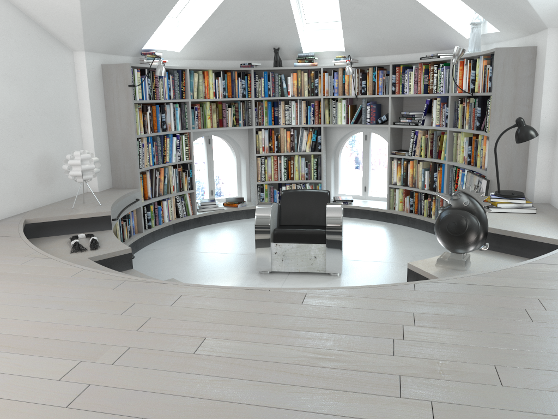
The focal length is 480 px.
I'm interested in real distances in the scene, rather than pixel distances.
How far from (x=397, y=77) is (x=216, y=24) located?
7.60ft

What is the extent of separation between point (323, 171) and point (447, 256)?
3607mm

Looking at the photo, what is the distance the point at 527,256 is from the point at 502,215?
575 millimetres

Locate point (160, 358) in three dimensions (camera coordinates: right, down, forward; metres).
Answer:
(-0.45, 0.63, 1.85)

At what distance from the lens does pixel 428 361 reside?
5.87 ft

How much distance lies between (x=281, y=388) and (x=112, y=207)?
3421mm

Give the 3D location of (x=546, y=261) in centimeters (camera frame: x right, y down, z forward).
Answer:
(156, 38, 281)

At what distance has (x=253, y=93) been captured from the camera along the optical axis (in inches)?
255

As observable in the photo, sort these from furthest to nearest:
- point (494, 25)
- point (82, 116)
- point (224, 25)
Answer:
point (224, 25) → point (82, 116) → point (494, 25)

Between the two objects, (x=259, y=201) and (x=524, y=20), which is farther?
(x=259, y=201)

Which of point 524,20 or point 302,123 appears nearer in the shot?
point 524,20

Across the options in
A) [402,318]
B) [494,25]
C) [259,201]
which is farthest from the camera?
[259,201]

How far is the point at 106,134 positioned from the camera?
538 centimetres

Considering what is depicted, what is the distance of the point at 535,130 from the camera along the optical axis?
3.93 metres

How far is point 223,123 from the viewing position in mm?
6481

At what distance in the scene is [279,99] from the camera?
258 inches

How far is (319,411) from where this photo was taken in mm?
1520

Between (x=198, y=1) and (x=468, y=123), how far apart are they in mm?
3407

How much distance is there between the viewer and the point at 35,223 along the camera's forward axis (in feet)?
13.6

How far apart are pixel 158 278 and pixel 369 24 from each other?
3.88m

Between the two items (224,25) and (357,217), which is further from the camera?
(357,217)

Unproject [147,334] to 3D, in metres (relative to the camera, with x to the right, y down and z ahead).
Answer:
(-0.55, 0.59, 2.04)

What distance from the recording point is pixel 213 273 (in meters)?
4.69
